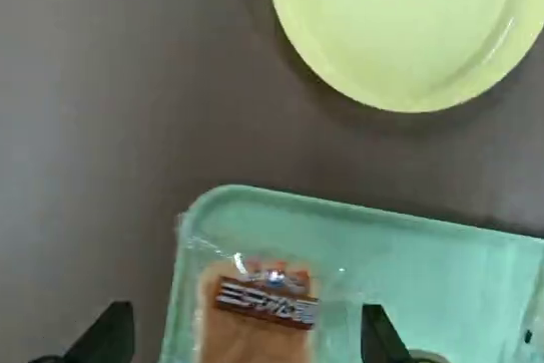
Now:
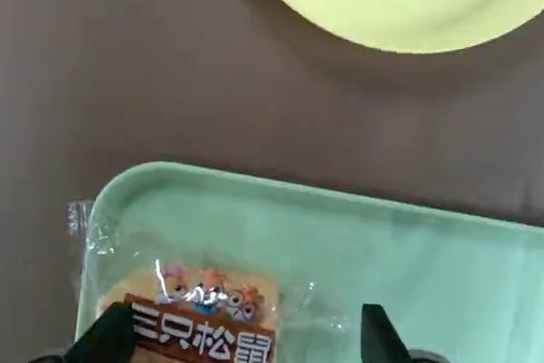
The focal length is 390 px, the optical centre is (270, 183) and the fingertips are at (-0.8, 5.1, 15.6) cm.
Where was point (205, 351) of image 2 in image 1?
[274, 312]
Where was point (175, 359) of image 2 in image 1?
[253, 317]
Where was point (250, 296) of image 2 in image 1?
[303, 277]
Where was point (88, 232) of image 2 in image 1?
[182, 234]
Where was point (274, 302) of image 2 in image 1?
[318, 281]
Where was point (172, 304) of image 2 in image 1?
[251, 282]
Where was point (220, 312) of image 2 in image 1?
[284, 287]
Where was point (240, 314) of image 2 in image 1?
[297, 288]
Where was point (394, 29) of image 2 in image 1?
[395, 96]
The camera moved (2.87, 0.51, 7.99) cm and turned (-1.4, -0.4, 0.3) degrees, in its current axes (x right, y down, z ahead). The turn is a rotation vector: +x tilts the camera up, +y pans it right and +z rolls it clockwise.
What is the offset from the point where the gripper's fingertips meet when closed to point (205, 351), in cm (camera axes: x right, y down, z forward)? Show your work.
Match in image 1: (274, 312)
Lens distortion: small
With the camera's turn undone = (274, 312) rotated by (1.4, 0.4, -0.3) degrees = (277, 301)
Shift in x = 277 − 205 = 72 px
Pixels from centre = 277 − 270 = 7 px
Depth = (focal length × move right − pixels from centre × move ahead) ÷ shift = (390 × 2.87 − 7 × 7.99) ÷ 72 = (1119.3 − 55.93) ÷ 72 = 1063.37 ÷ 72 = 14.8 cm
Right of the camera = (x − centre x) × depth ÷ focal length = (205 − 270) × 14.8 ÷ 390 = -2.5 cm
Down from the camera = (y − centre y) × depth ÷ focal length = (351 − 183) × 14.8 ÷ 390 = 6.4 cm
From the fingertips = (right, down, depth) − fingertips = (-2.5, 6.4, 14.8) − (-0.8, 5.1, 15.6) = (-1.7, 1.3, -0.8) cm
Between the fingers? maybe
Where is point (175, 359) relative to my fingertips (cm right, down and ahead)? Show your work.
Match in image 1: (253, 317)
Lens distortion: small
With the camera's turn undone = (253, 317) rotated by (1.4, 0.4, -0.3) degrees = (257, 306)
Shift in x = 257 − 175 = 82 px
Pixels from centre = 257 − 270 = -13 px
Depth = (focal length × move right − pixels from centre × move ahead) ÷ shift = (390 × 2.87 − (-13) × 7.99) ÷ 82 = (1119.3 − (-103.87)) ÷ 82 = 1223.17 ÷ 82 = 14.9 cm
Right of the camera = (x − centre x) × depth ÷ focal length = (175 − 270) × 14.9 ÷ 390 = -3.6 cm
Down from the camera = (y − centre y) × depth ÷ focal length = (359 − 183) × 14.9 ÷ 390 = 6.7 cm
From the fingertips = (right, down, depth) − fingertips = (-3.6, 6.7, 14.9) − (-0.8, 5.1, 15.6) = (-2.8, 1.6, -0.7) cm
Between the fingers? maybe
